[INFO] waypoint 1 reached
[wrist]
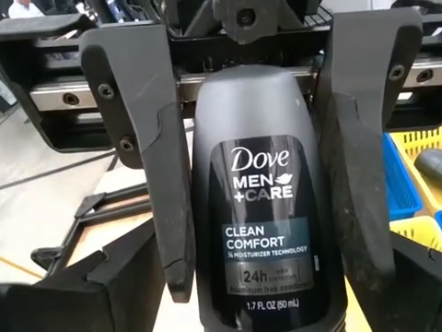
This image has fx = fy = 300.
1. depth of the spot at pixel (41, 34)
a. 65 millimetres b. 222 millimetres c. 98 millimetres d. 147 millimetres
c.
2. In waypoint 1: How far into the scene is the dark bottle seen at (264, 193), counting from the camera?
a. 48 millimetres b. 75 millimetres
b.
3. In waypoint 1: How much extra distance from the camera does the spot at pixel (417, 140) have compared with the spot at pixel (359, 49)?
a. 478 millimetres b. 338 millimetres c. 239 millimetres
b.
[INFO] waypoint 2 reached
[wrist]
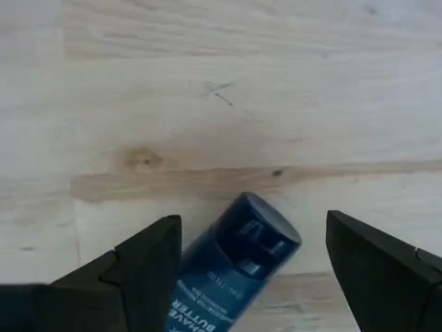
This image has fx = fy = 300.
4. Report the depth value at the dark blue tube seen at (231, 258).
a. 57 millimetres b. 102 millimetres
b.
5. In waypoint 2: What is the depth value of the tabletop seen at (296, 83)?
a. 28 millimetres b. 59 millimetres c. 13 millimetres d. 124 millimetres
d.
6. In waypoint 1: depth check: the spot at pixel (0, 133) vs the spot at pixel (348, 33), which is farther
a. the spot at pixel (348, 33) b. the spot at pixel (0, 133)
b.
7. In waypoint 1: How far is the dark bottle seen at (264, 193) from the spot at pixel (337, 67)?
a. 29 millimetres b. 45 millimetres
b.
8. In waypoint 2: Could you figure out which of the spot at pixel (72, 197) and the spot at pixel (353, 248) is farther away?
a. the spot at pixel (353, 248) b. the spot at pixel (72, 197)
b.
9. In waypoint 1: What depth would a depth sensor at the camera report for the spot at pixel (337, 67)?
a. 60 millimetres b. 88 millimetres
b.
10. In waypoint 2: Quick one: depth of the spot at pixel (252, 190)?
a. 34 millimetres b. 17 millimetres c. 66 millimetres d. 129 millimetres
d.
